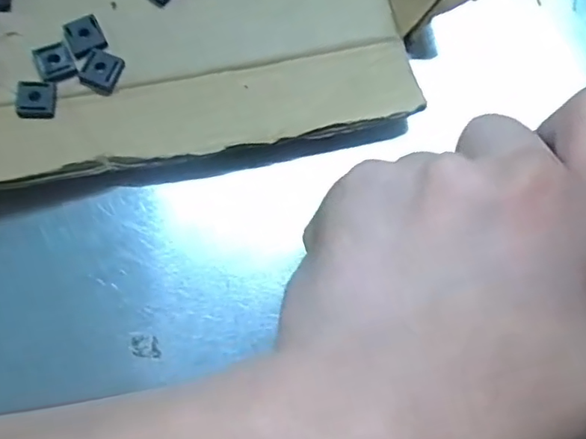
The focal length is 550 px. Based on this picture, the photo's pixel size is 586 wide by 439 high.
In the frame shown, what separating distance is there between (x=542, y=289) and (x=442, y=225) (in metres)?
0.026

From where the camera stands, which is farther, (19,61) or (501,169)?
(19,61)

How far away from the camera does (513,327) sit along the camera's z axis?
0.127m

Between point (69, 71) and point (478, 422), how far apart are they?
0.582ft

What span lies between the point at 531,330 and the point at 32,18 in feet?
0.652

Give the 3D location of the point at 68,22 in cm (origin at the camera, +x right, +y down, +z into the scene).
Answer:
(-8.5, -7.5, 20.2)

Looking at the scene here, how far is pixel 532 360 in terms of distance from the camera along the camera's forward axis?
13.0cm

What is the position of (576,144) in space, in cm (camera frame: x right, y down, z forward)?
(7.3, -1.9, 14.6)

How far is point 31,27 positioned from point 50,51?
1.3 centimetres

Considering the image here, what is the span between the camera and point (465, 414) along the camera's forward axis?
4.86 inches

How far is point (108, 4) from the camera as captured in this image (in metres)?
0.209

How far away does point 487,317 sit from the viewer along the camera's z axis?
0.412ft

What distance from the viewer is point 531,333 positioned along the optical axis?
0.129 m

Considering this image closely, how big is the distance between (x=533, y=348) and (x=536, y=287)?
0.047 ft

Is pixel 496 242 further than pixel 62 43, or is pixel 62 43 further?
pixel 62 43

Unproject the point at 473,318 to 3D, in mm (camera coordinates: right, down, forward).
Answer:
(40, 22, 125)

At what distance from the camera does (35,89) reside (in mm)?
195

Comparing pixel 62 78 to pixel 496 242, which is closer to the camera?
pixel 496 242

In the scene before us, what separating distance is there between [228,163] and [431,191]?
0.278ft

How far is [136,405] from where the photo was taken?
8.51 inches

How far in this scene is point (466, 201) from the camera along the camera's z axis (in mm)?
130
